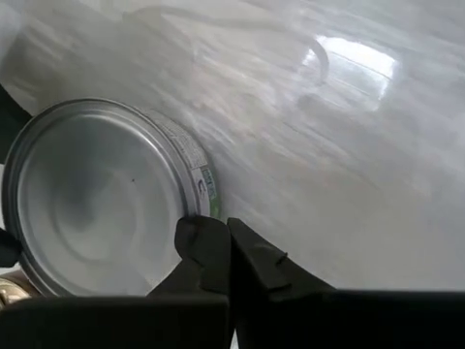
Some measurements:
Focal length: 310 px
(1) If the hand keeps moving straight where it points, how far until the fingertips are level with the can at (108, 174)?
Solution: 1.2 cm.
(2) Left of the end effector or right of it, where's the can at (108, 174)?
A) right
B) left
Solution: B)
